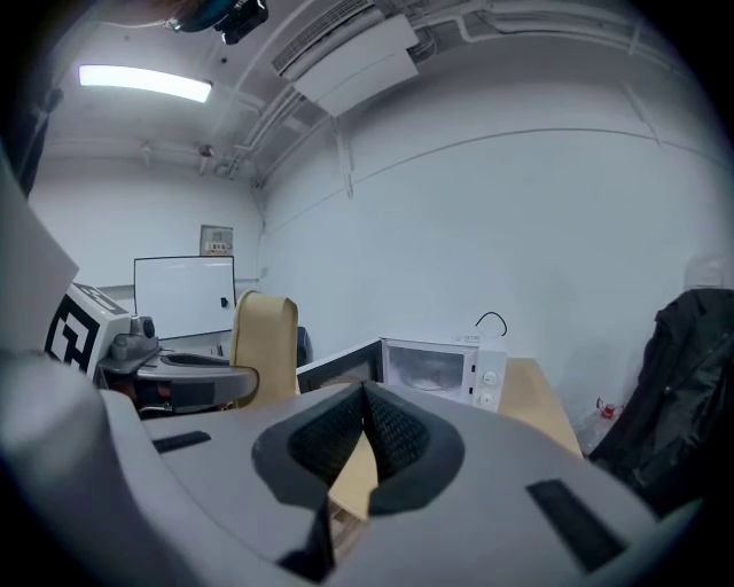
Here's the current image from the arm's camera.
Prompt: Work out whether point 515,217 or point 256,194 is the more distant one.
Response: point 256,194

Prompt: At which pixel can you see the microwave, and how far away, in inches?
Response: 442,366, 24.6 inches

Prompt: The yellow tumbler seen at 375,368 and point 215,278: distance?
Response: No yellow tumbler in view, so I can't say.

